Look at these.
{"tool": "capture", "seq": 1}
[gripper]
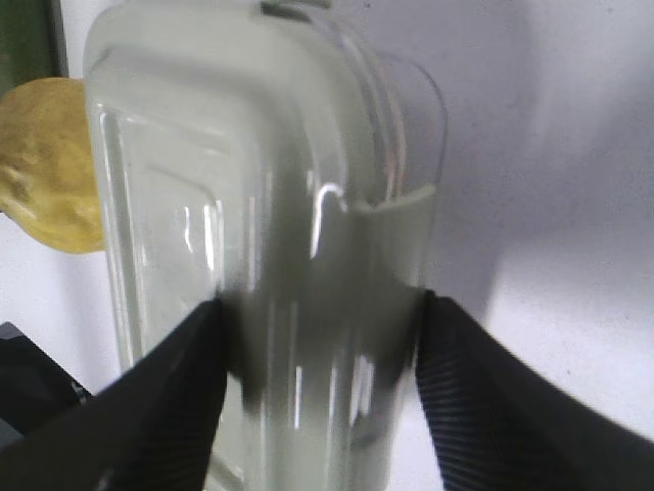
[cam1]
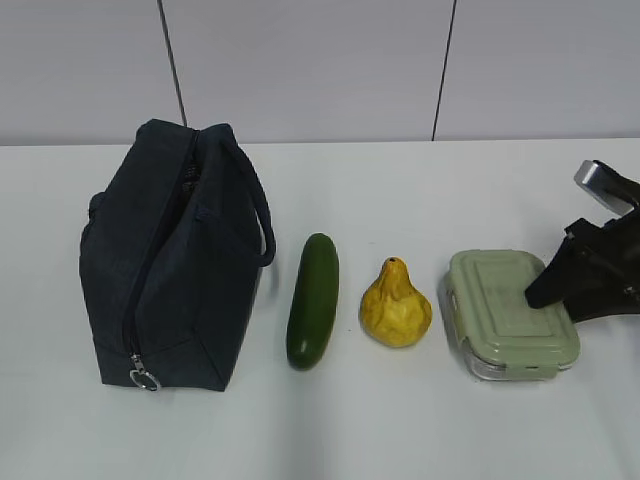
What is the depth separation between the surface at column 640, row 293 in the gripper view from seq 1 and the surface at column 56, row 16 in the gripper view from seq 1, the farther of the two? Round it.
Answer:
About 13 centimetres.
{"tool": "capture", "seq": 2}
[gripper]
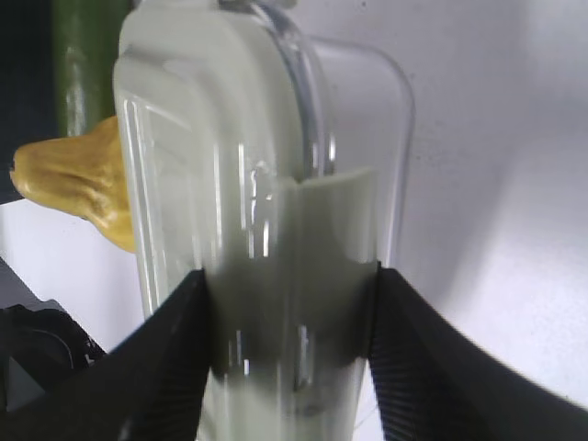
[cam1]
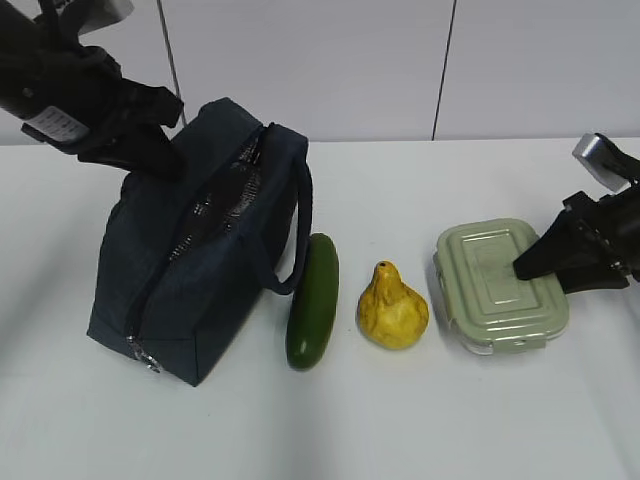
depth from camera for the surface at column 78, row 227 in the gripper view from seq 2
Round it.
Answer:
About 40 centimetres.
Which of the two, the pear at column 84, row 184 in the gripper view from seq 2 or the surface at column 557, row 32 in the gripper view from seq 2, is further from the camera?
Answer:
The pear at column 84, row 184 in the gripper view from seq 2.
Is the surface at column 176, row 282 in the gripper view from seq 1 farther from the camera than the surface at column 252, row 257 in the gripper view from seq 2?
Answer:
Yes.
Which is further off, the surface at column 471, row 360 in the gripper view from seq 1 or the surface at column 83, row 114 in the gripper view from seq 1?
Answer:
The surface at column 83, row 114 in the gripper view from seq 1.
